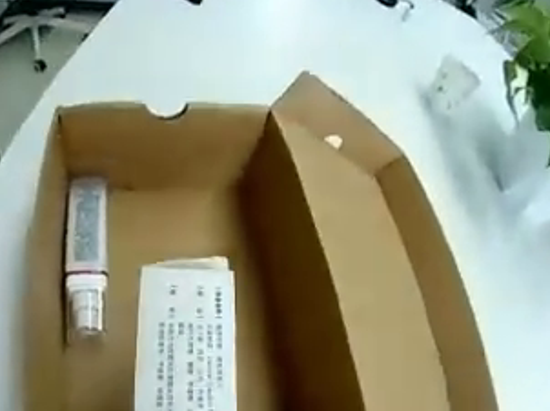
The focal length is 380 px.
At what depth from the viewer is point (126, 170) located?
278 millimetres

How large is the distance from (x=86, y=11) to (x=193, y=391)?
7.781 feet

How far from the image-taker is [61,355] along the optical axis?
0.193m

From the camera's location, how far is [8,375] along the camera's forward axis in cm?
18.5

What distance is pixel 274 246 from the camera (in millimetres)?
271

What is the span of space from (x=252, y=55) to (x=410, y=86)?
278 mm

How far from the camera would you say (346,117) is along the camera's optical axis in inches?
12.30

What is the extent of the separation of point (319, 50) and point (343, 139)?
305 mm

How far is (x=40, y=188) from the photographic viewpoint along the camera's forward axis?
0.184 meters

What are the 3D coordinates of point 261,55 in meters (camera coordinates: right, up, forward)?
(-0.010, 0.208, 0.506)

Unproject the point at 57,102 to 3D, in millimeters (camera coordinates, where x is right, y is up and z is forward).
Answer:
(-218, 114, 344)

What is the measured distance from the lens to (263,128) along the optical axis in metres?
0.283

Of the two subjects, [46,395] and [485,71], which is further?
[485,71]

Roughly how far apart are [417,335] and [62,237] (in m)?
0.266

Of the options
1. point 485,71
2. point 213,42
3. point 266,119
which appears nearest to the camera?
point 266,119

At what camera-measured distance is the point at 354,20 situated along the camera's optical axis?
0.723 meters

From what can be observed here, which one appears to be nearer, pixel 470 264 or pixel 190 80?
pixel 470 264

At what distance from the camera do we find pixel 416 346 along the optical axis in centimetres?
25.1

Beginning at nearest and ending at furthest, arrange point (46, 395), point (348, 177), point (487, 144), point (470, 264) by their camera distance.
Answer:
point (46, 395), point (348, 177), point (470, 264), point (487, 144)

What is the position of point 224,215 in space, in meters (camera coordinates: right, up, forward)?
(-0.041, -0.008, 0.312)

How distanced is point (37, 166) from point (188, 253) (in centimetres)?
16.0

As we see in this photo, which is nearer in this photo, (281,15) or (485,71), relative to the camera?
(281,15)

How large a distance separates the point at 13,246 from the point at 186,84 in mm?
262
